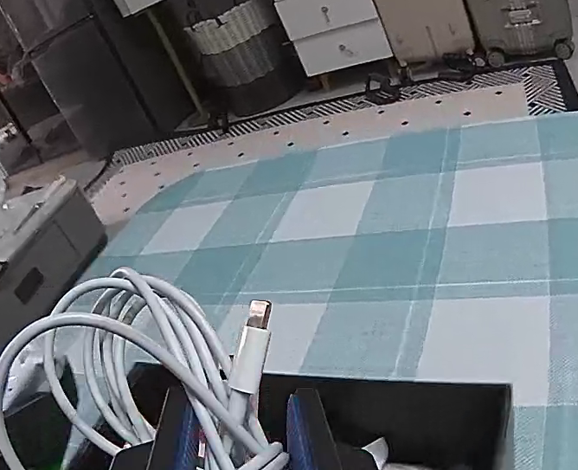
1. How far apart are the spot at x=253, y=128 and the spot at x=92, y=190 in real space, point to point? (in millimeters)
About 841 mm.
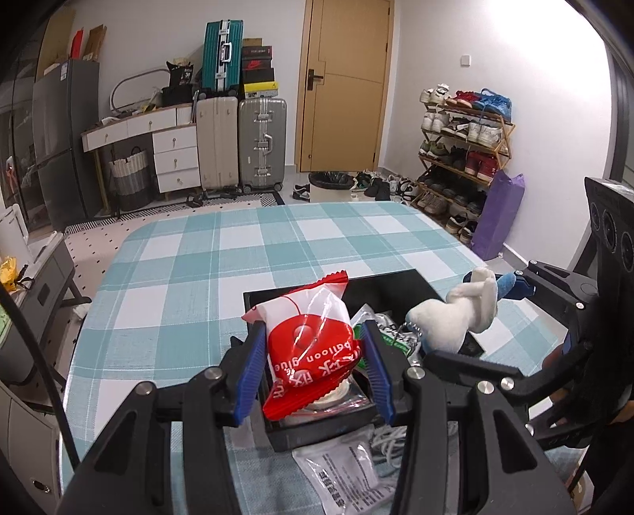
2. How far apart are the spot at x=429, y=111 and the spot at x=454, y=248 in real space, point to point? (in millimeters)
About 1530 mm.
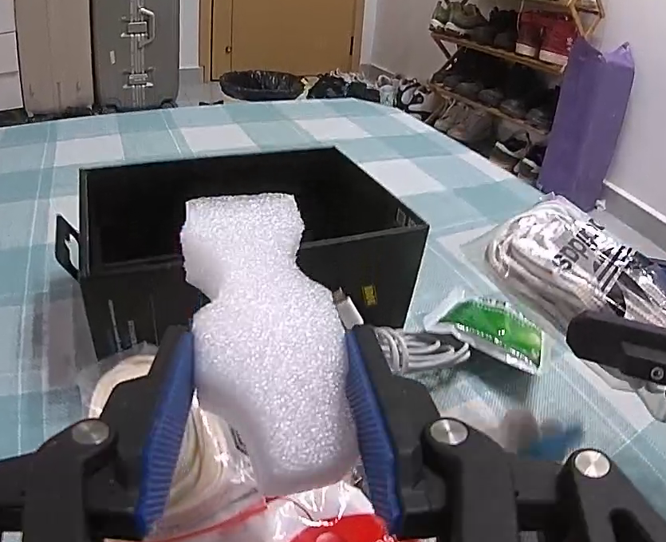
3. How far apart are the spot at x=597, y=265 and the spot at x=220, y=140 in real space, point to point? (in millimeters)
About 463 mm.
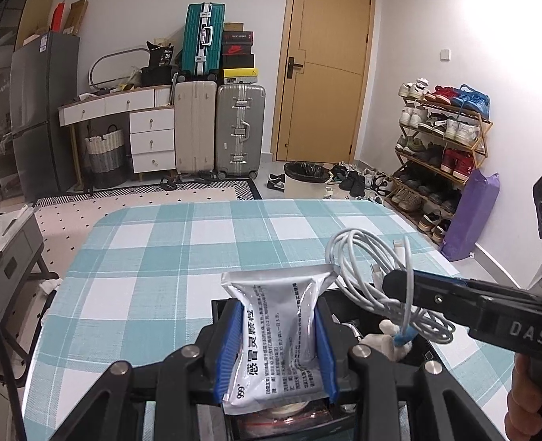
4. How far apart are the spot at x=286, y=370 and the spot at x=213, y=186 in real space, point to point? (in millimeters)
About 1738 mm.
